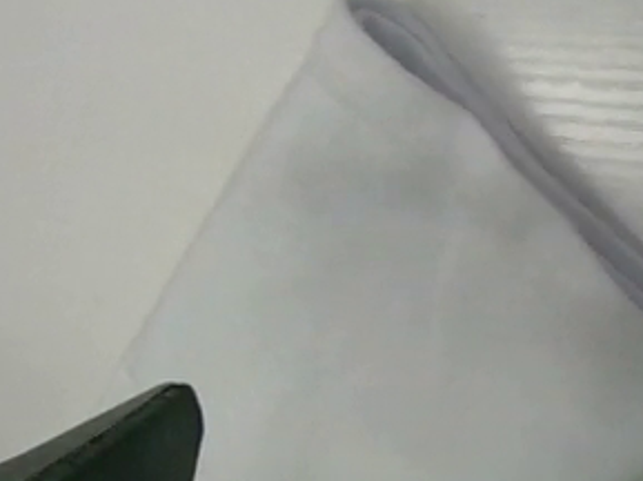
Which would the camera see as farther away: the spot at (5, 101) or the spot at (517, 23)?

The spot at (5, 101).

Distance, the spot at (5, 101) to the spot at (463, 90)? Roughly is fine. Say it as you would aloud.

Twenty-one centimetres.

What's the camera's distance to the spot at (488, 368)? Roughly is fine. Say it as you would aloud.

Twenty-five centimetres.

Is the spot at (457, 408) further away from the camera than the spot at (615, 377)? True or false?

True.

